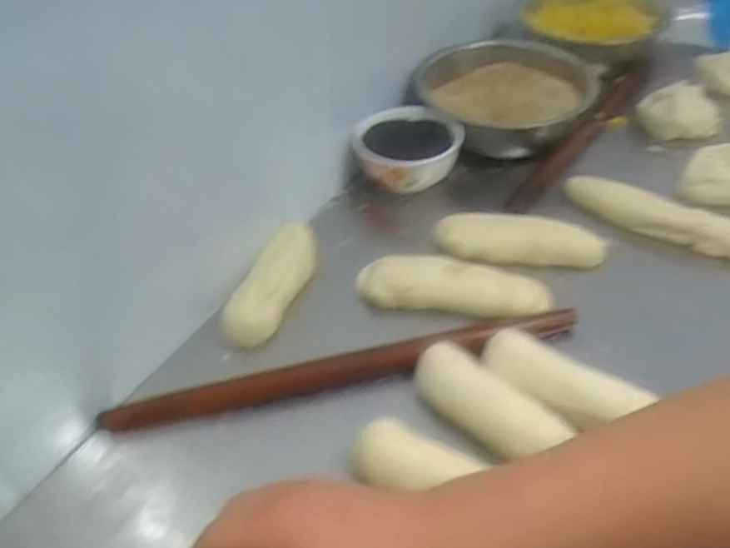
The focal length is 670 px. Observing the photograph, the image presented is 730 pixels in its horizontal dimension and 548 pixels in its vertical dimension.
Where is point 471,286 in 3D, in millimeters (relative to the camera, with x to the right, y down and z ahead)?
(95, 11, 592)

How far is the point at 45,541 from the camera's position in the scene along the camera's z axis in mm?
488

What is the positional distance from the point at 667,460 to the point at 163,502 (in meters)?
0.384

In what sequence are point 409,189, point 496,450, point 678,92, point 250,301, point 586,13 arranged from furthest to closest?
point 586,13, point 678,92, point 409,189, point 250,301, point 496,450

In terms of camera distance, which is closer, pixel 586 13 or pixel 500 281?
pixel 500 281

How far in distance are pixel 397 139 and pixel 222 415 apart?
35.3 centimetres

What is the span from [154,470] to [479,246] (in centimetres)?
35.4

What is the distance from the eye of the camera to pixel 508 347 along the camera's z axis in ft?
1.704

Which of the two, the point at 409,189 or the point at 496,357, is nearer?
the point at 496,357

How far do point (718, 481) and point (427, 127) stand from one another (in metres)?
0.507

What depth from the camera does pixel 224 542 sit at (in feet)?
1.071

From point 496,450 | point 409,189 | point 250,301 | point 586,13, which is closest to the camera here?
point 496,450

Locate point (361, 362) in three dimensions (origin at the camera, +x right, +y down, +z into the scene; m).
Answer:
(-0.003, 0.073, 0.544)

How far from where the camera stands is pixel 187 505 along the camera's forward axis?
51.9cm

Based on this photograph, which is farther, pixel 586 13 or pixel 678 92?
pixel 586 13

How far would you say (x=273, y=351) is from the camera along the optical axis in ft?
1.997

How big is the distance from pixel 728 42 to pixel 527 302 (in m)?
0.881

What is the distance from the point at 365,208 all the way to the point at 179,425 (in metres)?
0.311

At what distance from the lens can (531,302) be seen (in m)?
0.594

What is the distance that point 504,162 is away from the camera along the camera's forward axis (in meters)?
0.783

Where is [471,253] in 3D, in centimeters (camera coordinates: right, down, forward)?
(10.4, -2.0, 65.1)

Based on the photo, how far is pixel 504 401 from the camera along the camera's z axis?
0.502m

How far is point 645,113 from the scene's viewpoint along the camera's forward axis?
801 millimetres
